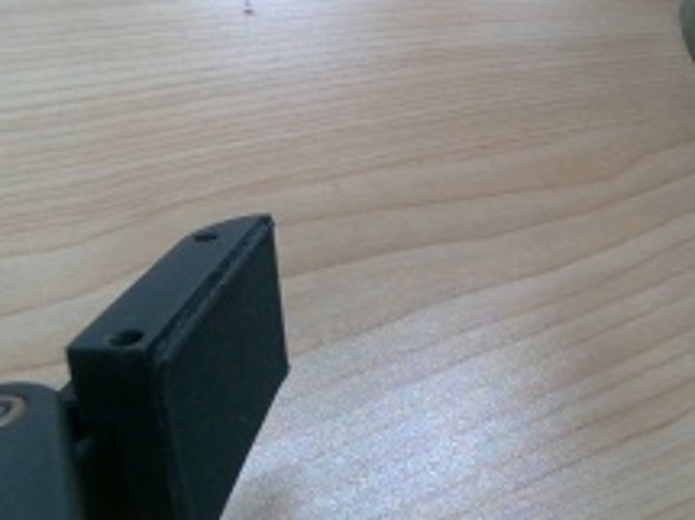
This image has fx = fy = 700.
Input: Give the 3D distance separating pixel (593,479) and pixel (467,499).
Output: approx. 2.7 cm
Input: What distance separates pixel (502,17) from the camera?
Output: approx. 22.5 cm
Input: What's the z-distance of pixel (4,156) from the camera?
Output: approx. 17.5 cm
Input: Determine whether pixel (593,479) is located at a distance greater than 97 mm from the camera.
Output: yep
